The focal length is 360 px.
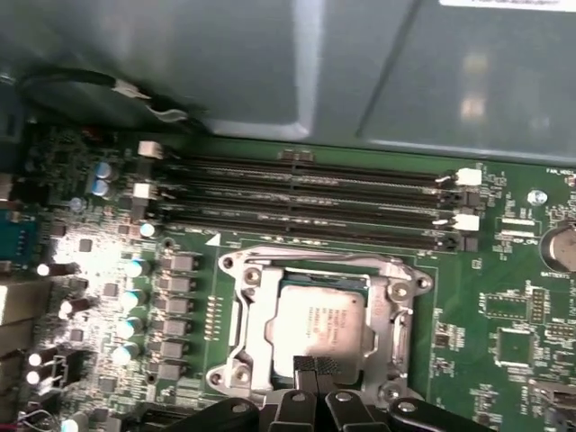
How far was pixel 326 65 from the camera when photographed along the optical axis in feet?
0.351

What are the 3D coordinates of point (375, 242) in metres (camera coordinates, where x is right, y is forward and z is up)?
(0.042, 0.169, -0.010)

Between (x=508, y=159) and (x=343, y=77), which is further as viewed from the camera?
(x=508, y=159)

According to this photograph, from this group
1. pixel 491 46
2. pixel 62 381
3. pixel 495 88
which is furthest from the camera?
pixel 62 381

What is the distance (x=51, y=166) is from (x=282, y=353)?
0.499 ft

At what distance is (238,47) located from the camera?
0.358 feet

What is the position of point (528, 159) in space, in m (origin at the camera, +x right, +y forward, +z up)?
(0.116, 0.169, 0.029)

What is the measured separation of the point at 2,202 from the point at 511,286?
0.251 metres

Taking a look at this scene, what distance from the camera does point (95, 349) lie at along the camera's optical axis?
0.175m

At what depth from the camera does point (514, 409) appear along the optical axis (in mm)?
163

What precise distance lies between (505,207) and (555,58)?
0.095 meters

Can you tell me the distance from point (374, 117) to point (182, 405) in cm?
15.9

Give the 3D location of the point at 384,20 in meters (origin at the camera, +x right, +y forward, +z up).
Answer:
(0.023, 0.084, 0.048)

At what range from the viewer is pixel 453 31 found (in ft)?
0.281

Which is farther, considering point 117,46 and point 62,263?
point 62,263

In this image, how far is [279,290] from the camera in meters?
0.167

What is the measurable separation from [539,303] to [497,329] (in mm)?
24

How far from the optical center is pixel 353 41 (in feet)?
0.308

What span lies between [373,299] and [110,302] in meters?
0.129

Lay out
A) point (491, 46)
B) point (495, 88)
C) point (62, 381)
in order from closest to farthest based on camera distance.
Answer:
1. point (491, 46)
2. point (495, 88)
3. point (62, 381)

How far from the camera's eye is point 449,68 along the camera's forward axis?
0.334 ft

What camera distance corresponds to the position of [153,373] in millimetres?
173

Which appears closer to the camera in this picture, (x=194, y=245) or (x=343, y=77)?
(x=343, y=77)
